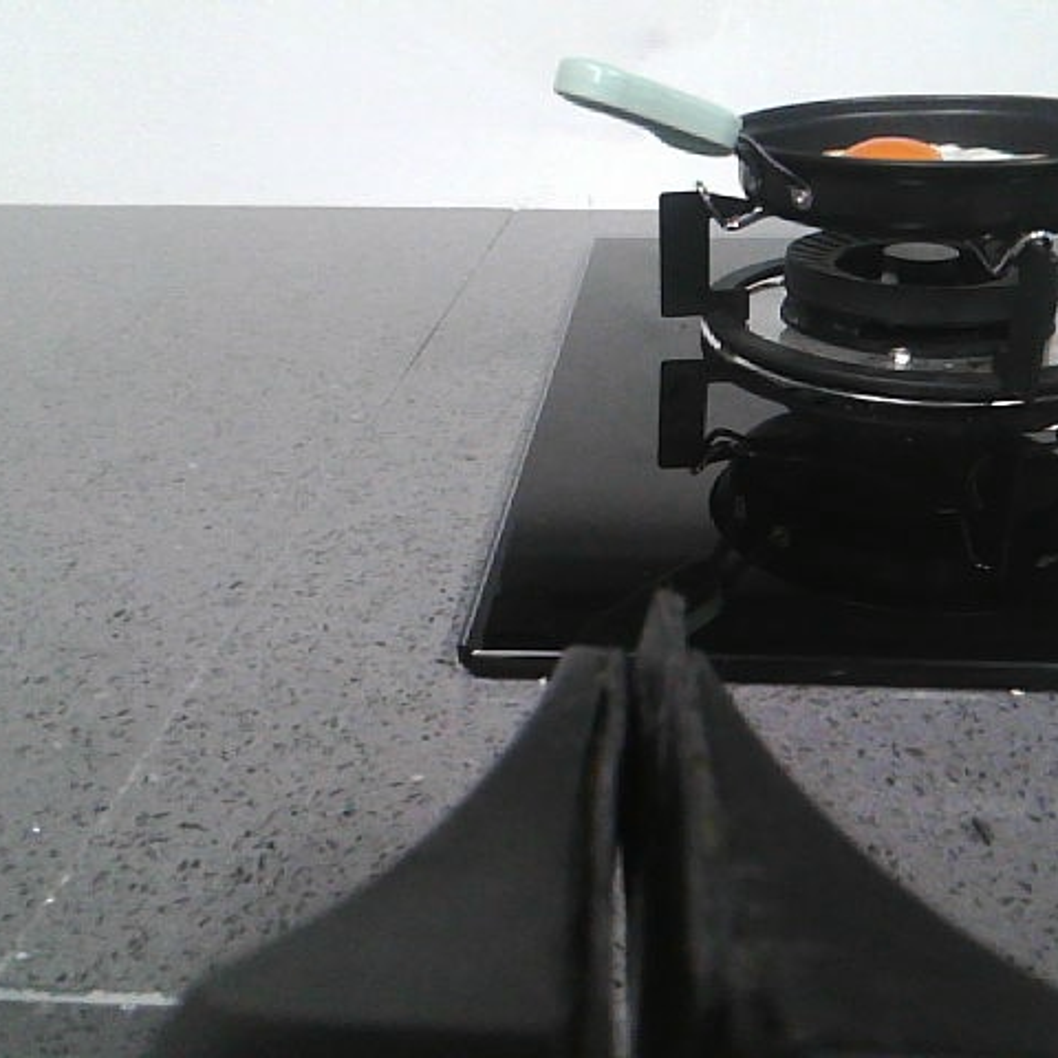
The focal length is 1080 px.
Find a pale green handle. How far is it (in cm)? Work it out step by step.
Pixel: (644, 95)
Opposite edges: (557, 73), (737, 141)
Apparent size = sqrt((737 - 557)**2 + (141 - 73)**2) = 192 px
Actual size ~ 6.2 cm
Depth = focal length * actual size / apparent size = 1080 * 6.2 / 192 = 34.9 cm
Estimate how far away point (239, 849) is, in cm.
20.0
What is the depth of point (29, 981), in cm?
17.4
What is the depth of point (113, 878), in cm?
19.4
